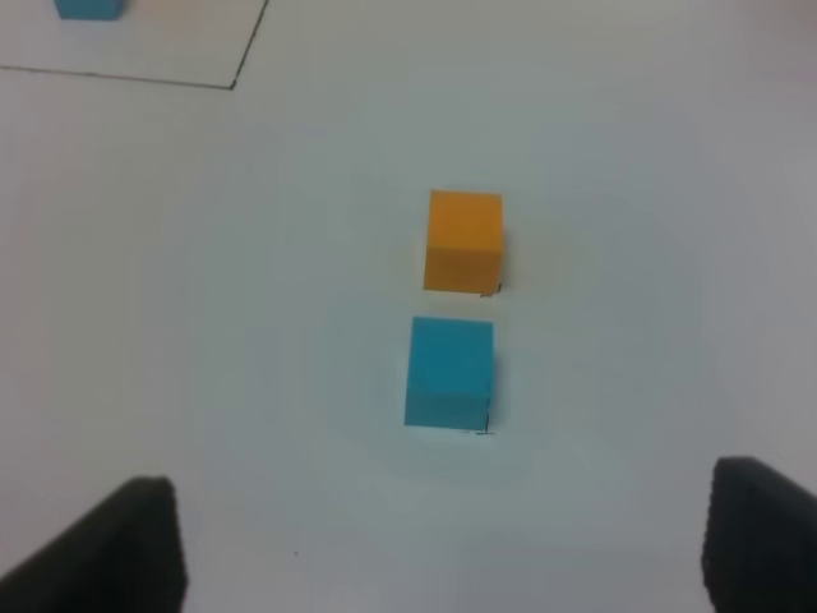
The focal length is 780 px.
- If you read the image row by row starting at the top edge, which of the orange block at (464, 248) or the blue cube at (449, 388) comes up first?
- the orange block
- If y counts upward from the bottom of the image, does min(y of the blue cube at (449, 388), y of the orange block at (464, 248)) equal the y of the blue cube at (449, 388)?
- yes
